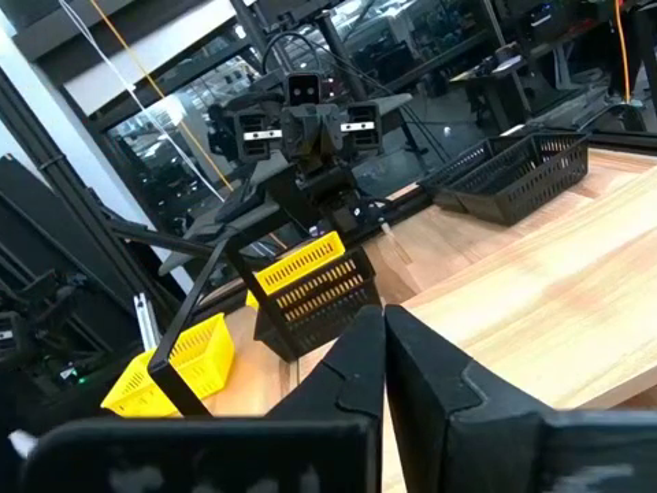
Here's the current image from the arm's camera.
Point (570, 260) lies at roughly 35 cm from the camera.
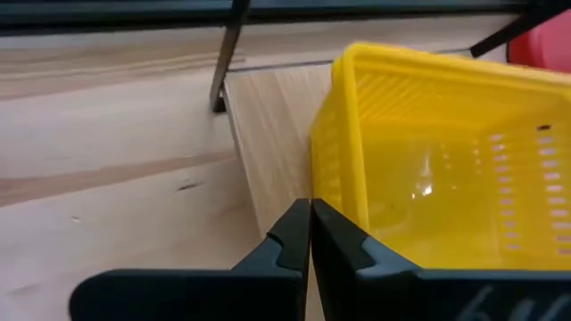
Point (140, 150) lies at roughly 18 cm from the camera.
